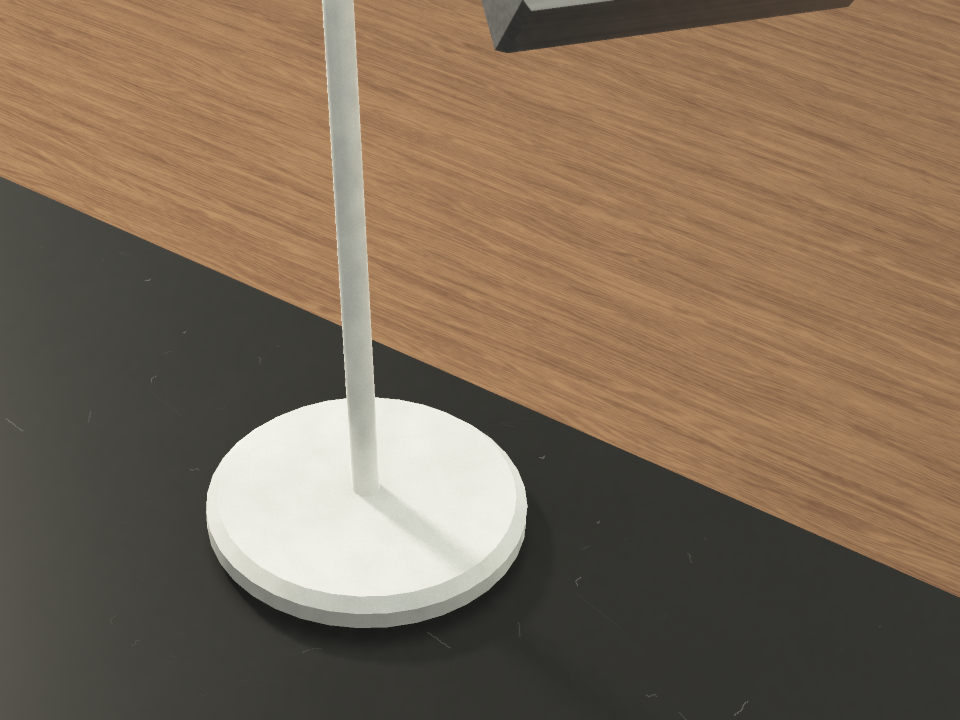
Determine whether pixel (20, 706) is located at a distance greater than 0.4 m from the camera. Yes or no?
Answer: Yes
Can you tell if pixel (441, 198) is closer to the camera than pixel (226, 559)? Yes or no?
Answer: No
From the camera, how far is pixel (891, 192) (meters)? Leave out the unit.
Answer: 2.65
